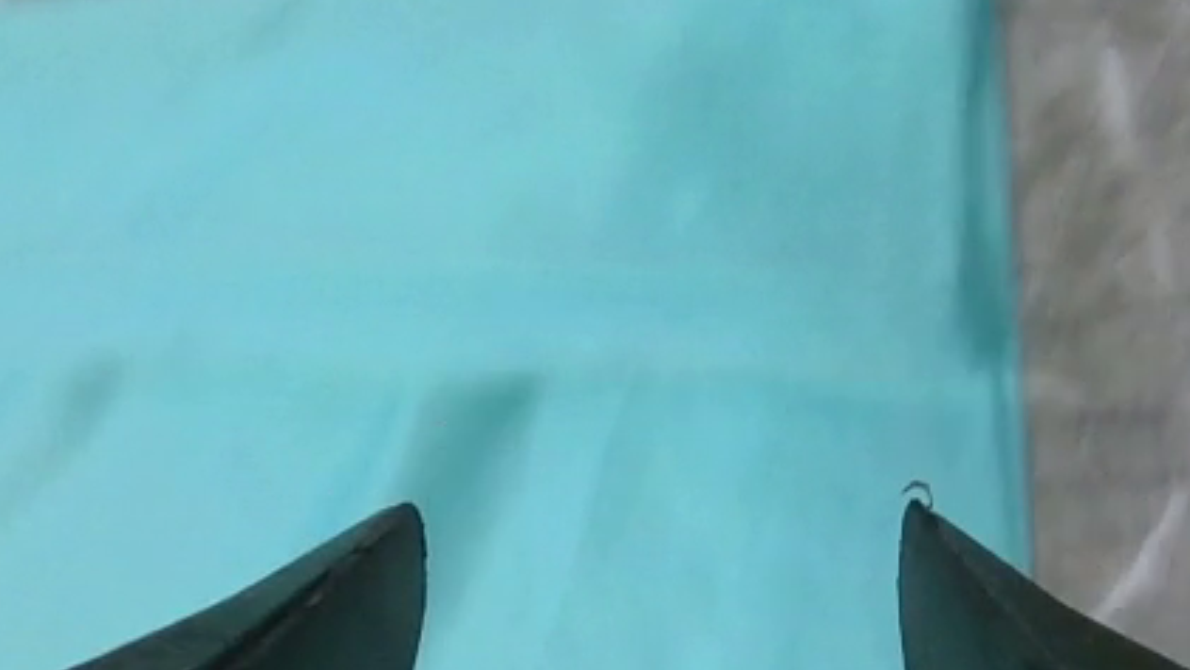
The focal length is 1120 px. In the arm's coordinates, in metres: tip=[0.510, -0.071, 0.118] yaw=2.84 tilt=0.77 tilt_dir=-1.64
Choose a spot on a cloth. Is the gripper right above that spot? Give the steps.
Cloth: at (589, 241)
Where the gripper would land: (769, 427)
Offset right in the image ~ -0.041 m
Offset up in the image ~ 0.040 m
Image right, in the arm's axes = (cos(yaw), sin(yaw)) = (cos(2.84), sin(2.84)) = (-0.955, 0.297)
Image up, in the arm's axes = (-sin(yaw), cos(yaw)) = (-0.297, -0.955)
Move = offset right * image right + offset up * image up = -0.041 * (-0.955, 0.297) + 0.040 * (-0.297, -0.955) = (0.027, -0.050) m
Target = tip + move = (0.510, -0.071) + (0.027, -0.050) = (0.537, -0.121) m
Length of the move = sqrt(0.027**2 + (-0.050)**2) = 0.057 m
Lined up (within 0.02 m)? 0.057 >= 0.02, so no
